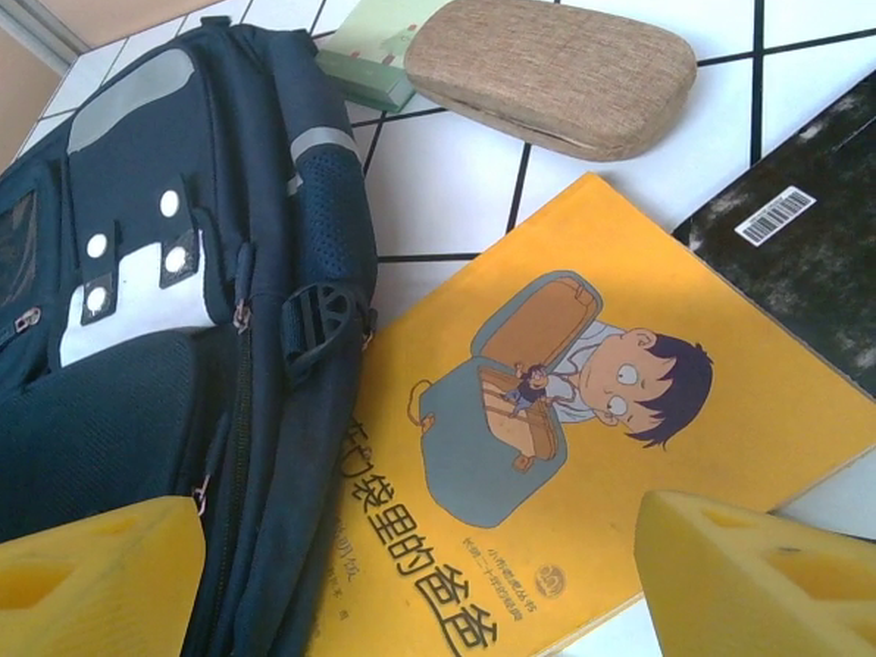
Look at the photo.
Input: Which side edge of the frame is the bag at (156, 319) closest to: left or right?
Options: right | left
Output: left
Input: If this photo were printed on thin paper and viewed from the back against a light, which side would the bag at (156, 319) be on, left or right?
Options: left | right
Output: right
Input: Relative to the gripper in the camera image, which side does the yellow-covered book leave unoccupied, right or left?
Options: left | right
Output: left
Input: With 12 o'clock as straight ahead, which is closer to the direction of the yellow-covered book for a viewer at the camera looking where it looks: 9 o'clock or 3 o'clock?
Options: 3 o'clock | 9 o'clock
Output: 3 o'clock
